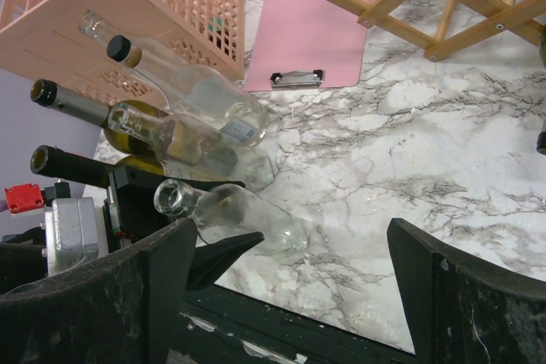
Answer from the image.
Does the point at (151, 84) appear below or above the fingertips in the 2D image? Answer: Above.
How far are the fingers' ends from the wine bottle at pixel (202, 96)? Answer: About 0.362 metres.
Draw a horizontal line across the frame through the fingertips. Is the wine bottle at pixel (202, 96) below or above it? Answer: Above.
